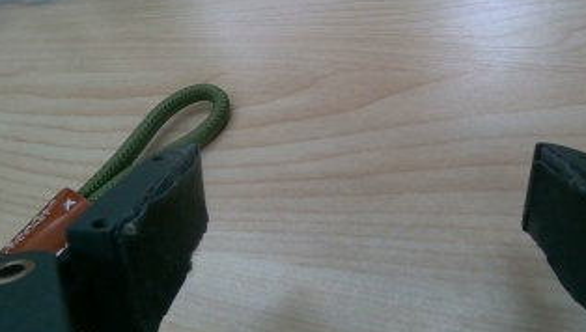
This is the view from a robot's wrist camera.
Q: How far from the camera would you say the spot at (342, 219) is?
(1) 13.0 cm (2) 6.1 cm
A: (1) 13.0 cm
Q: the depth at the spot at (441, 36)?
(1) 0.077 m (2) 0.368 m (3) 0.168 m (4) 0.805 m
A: (3) 0.168 m
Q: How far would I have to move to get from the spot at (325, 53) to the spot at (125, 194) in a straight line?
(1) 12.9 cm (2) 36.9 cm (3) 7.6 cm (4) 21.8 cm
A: (1) 12.9 cm
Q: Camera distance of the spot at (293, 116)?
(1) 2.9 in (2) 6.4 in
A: (2) 6.4 in
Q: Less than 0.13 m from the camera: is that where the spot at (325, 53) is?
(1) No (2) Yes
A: (1) No
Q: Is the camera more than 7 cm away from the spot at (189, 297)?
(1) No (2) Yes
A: (2) Yes
